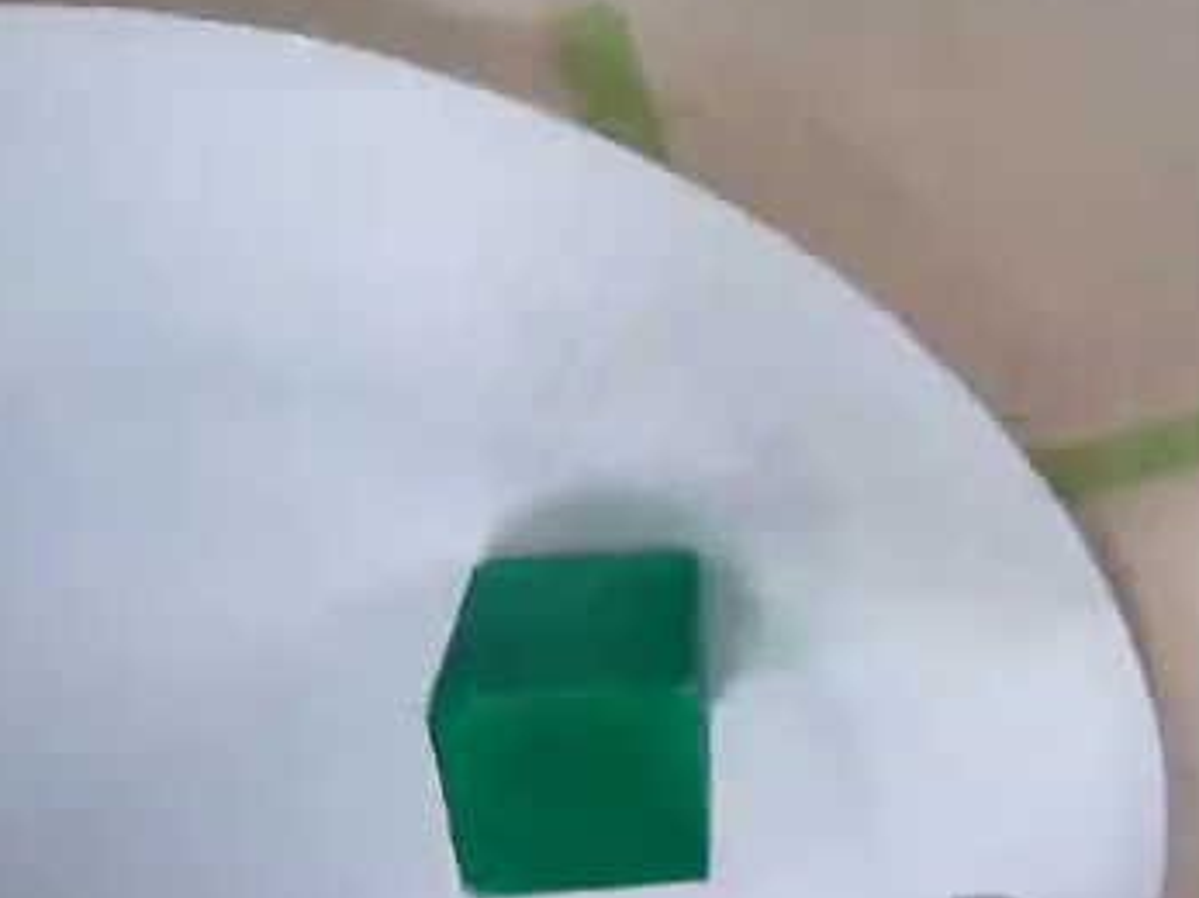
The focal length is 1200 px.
The width of the green cube seen at [571, 689] is 2 cm.
The estimated depth of the green cube seen at [571, 689] from the camera is 9 cm.
The distance from the white round plate seen at [119, 360] to the green cube seen at [571, 689] is 4 cm.
